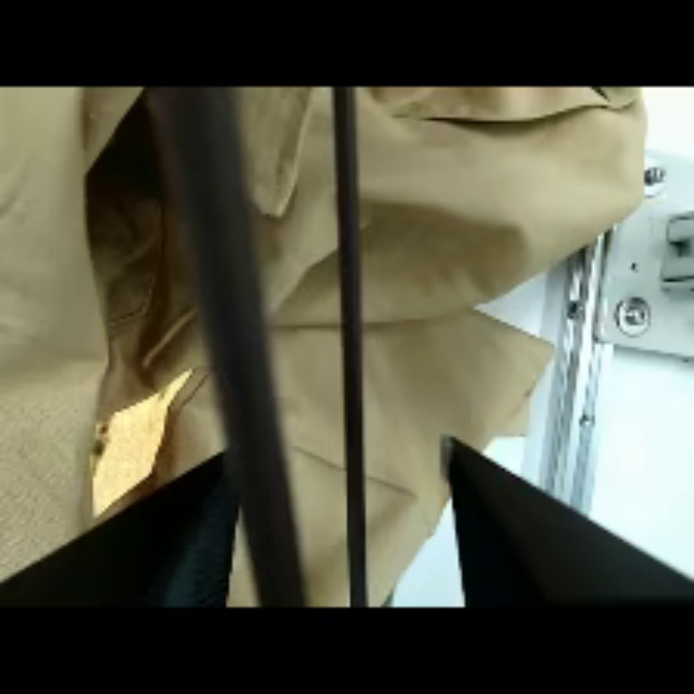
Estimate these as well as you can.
<question>Give the depth of the point at (113, 456) relative to the camera.</question>
<answer>29.1 centimeters</answer>
<question>Work out how far the point at (360, 339) is from the camera's viewpoint.</question>
<answer>31.1 centimeters</answer>
<question>Give me the range from the camera to the point at (441, 348).</question>
<answer>33.3 centimeters</answer>
<question>What depth would a depth sensor at the camera report for the point at (497, 277)?</question>
<answer>28.8 centimeters</answer>
